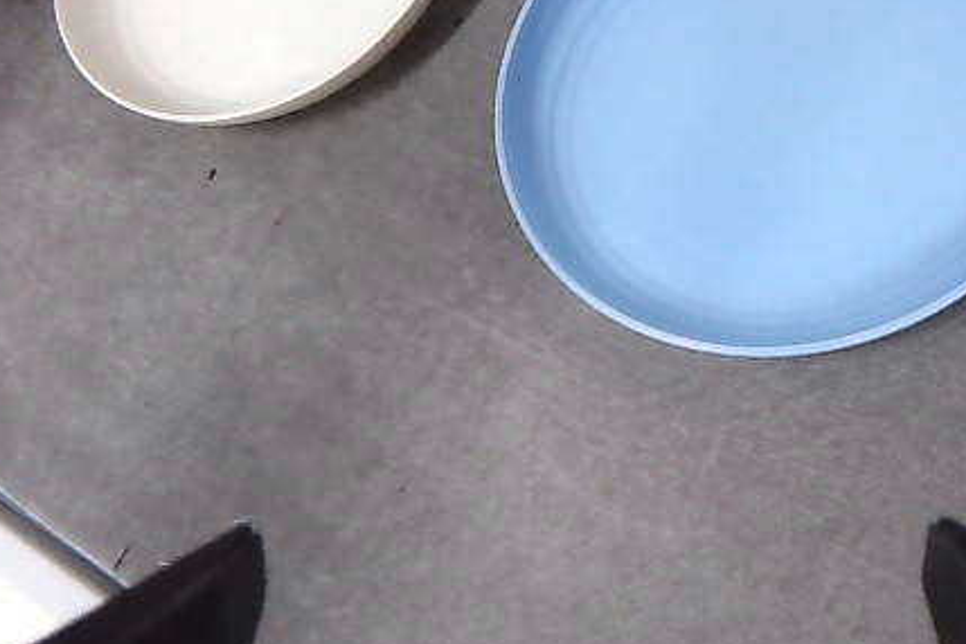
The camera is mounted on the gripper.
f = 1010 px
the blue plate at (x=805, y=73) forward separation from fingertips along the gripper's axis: 0.263 m
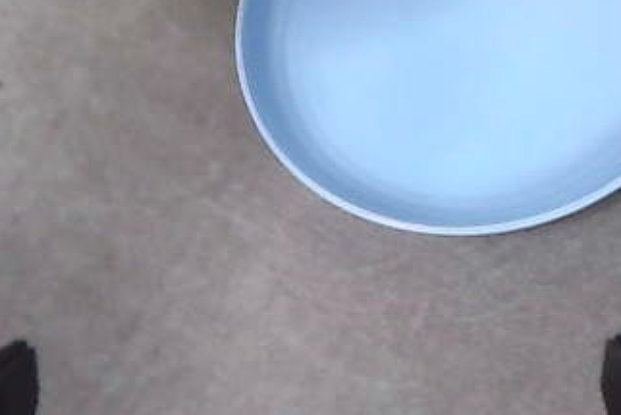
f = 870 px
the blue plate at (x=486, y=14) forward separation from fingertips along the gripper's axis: 0.265 m
